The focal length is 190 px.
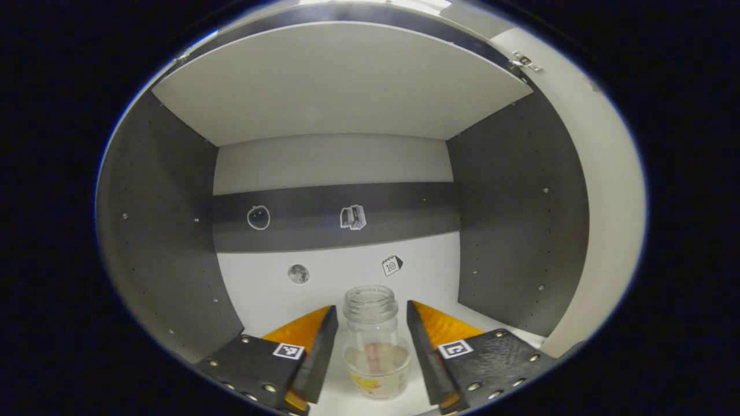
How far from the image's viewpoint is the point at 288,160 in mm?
292

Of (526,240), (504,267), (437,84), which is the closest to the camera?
(437,84)

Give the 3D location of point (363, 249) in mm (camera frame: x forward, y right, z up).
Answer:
(320, -10, -77)

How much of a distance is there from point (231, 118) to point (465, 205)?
0.458 metres

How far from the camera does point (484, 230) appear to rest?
294 mm

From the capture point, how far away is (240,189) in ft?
0.879

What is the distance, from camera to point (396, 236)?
13.18 inches

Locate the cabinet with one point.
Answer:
[167, 231]

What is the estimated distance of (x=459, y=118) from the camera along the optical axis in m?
0.261

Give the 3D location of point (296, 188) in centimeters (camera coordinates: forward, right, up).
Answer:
(29.3, -12.4, 4.5)

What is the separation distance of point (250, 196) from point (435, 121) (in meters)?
0.360

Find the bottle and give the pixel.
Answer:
(376,346)

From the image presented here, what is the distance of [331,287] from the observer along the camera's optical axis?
301 mm

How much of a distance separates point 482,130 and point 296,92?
1.022 feet

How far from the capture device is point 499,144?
23.3cm

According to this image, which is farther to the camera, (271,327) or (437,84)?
(271,327)

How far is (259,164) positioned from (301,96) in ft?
0.536

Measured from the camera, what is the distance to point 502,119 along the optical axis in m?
0.209

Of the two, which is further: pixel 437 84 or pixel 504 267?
pixel 504 267
